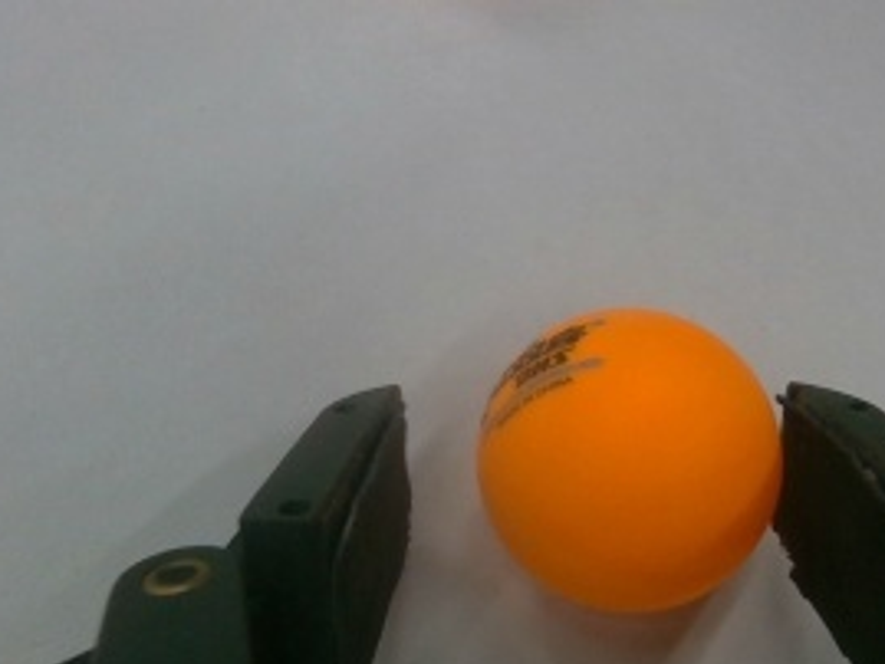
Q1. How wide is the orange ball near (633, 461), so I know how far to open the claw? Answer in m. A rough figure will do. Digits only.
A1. 0.03

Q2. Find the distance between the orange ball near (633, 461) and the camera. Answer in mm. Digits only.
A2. 71

